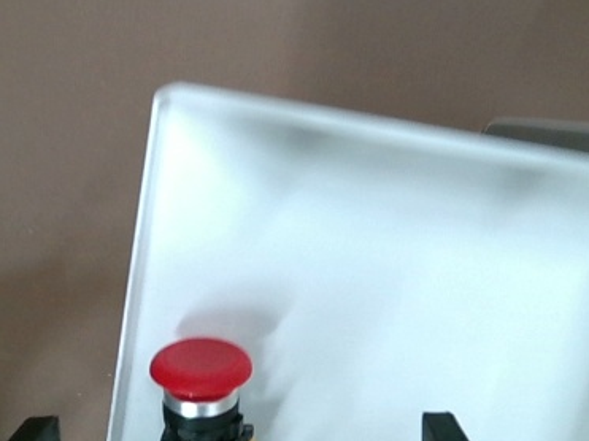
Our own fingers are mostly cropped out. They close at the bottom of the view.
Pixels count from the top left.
Centering the tool tip on the drawer at <435, 232> calls for a sideways translation of 7.4 cm right.
Relative to where the jaws point in the wrist view, the drawer at <435, 232> is 3.7 cm up.
The estimated depth of the drawer at <435, 232> from the camera is 25.0 cm.
